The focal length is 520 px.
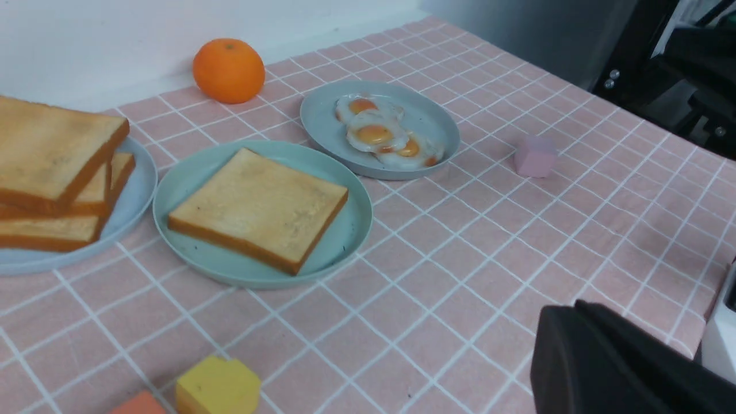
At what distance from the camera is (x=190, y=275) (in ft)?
1.316

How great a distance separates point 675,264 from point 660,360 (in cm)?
50.9

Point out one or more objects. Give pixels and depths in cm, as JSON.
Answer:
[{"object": "slice", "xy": [259, 207], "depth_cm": 44.9}, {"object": "plate", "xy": [190, 173], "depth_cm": 48.9}]

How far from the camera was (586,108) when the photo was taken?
0.802 metres

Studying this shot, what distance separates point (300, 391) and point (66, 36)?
1.338 feet

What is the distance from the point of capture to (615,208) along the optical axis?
588 mm

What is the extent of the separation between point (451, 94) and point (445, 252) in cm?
33.0

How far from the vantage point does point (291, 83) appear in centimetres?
67.9

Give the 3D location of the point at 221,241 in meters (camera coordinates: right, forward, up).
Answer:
(-0.121, 0.422, -0.022)

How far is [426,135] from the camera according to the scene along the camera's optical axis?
2.088 ft

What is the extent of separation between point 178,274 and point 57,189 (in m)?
0.107

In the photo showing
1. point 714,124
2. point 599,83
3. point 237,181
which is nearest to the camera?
point 237,181

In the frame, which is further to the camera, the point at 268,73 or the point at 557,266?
the point at 268,73

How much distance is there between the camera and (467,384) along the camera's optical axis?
1.232 ft

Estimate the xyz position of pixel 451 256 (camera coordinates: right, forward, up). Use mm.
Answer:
(75, 485, -40)

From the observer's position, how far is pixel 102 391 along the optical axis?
1.046ft

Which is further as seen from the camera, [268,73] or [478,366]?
[268,73]

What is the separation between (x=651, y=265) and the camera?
51.9 cm
